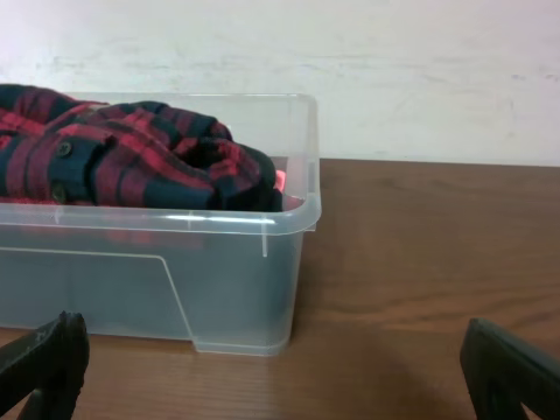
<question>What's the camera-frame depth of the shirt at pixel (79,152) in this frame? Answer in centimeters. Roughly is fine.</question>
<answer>The depth is 21 centimeters.</answer>
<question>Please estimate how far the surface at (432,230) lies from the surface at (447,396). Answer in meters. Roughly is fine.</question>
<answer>They're about 0.21 meters apart.</answer>
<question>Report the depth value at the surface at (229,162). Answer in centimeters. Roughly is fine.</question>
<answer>Somewhere near 28 centimeters.</answer>
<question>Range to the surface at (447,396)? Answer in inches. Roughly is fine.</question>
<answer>The camera is 10 inches from the surface at (447,396).</answer>
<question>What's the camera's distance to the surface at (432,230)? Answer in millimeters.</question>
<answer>That's 437 millimeters.</answer>
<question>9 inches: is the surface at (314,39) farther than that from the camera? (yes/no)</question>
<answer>yes</answer>
